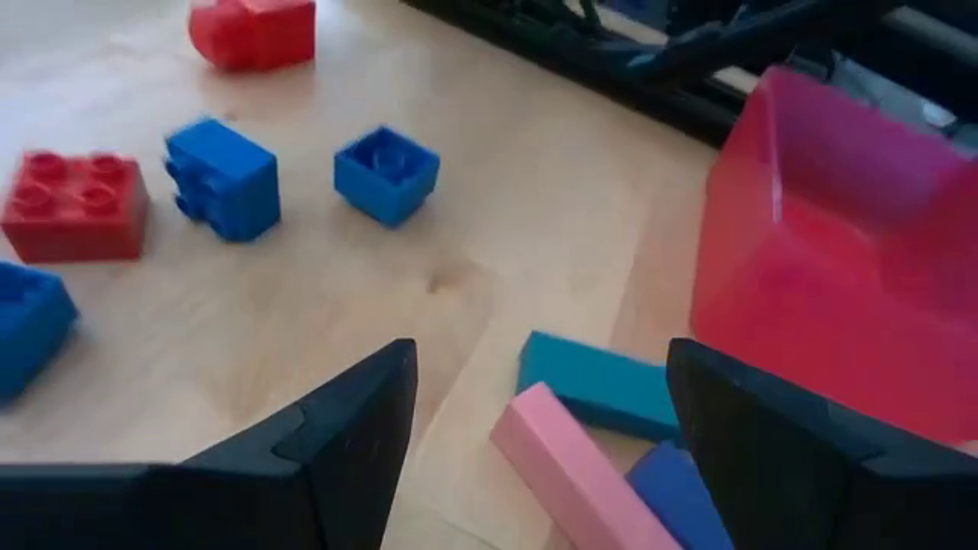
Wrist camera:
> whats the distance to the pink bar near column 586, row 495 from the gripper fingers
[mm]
Close to 50 mm.
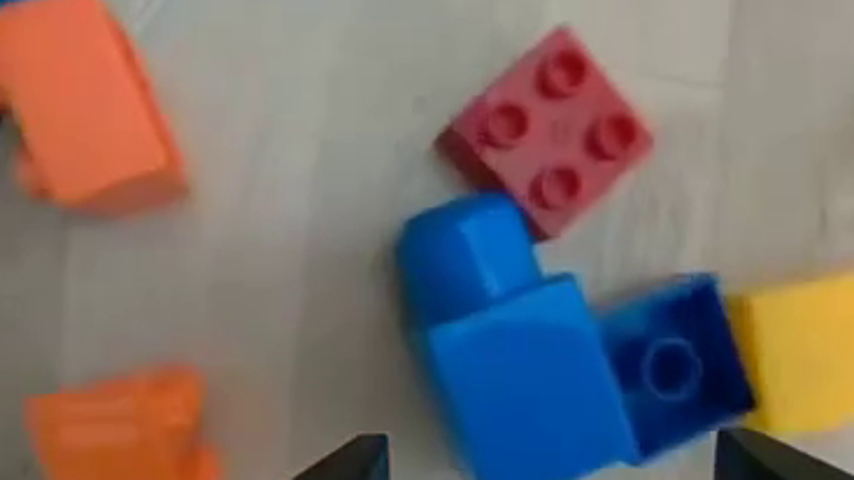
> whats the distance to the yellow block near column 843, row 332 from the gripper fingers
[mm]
Close to 84 mm.
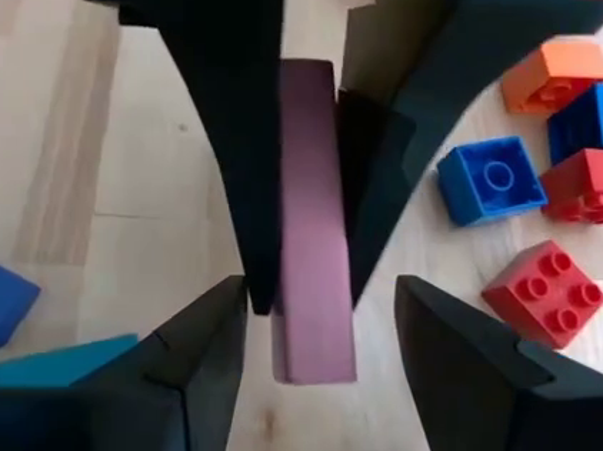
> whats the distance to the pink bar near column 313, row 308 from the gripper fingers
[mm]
Close to 15 mm.
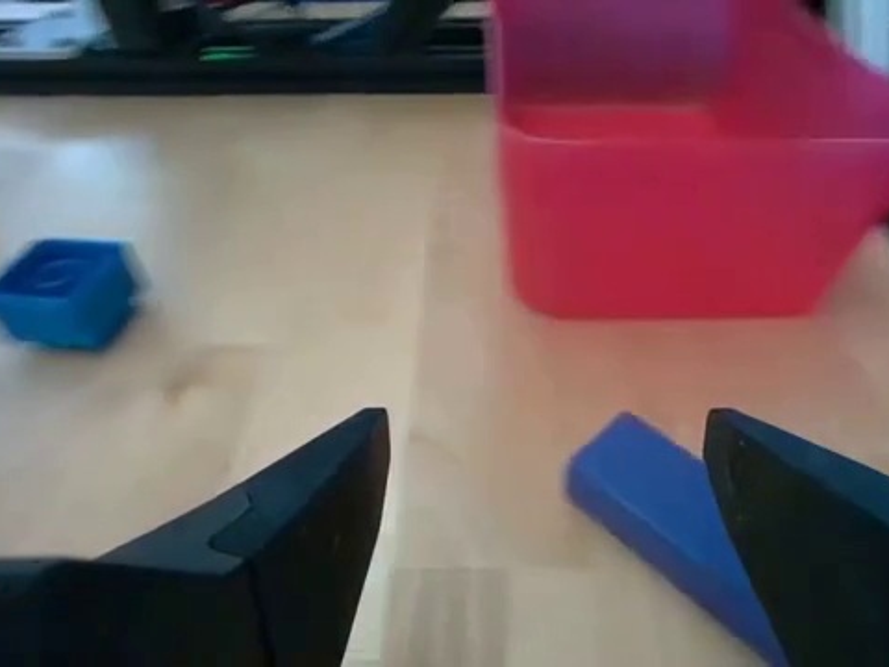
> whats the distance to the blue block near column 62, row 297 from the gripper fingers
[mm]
Close to 168 mm.
